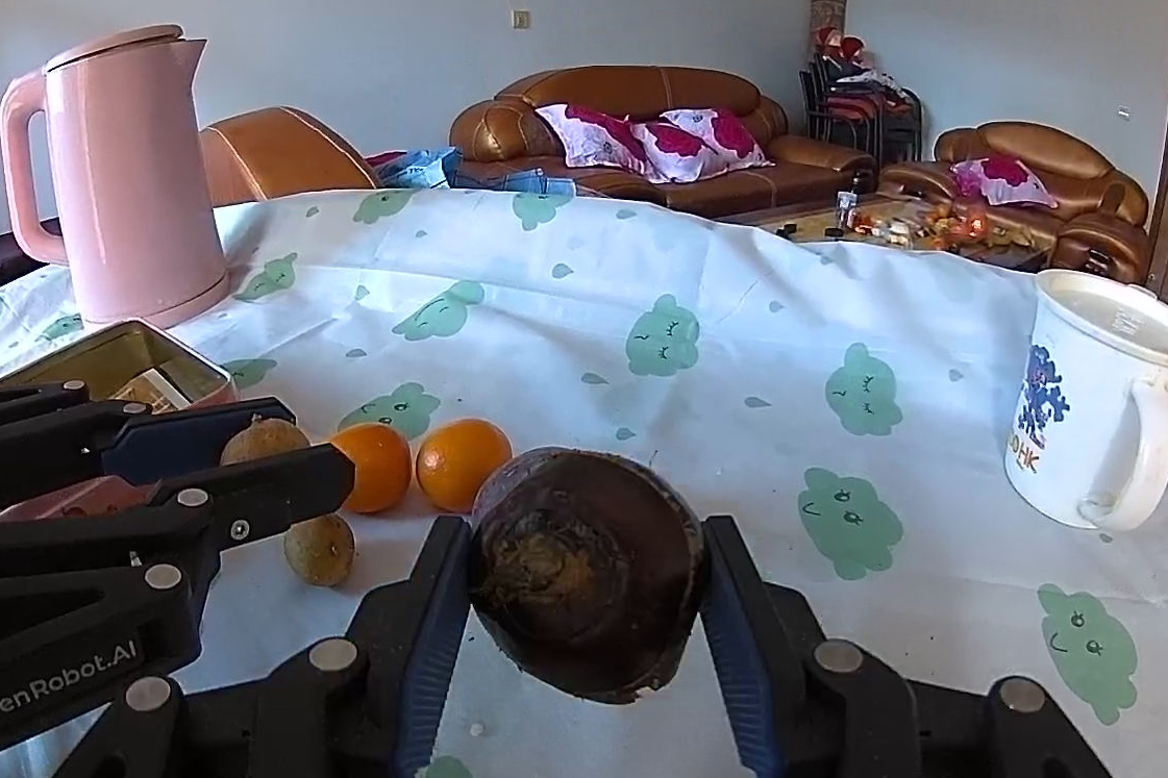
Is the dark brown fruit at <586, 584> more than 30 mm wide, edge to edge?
yep
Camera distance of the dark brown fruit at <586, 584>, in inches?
4.0 in
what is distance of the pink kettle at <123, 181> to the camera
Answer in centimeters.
36.7 cm
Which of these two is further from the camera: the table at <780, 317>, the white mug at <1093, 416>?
the table
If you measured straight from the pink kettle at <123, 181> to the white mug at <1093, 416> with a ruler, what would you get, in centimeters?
59.2 cm
